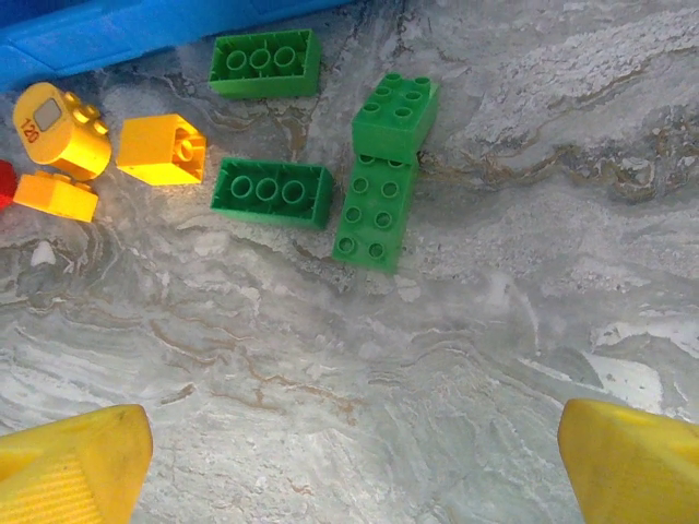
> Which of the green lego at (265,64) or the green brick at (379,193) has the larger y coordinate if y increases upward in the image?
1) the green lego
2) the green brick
1
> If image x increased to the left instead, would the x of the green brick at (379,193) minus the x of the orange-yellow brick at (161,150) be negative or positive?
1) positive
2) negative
2
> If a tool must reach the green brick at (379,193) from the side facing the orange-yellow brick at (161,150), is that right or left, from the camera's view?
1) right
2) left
2
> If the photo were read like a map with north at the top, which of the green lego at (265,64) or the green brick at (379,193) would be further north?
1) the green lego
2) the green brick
1
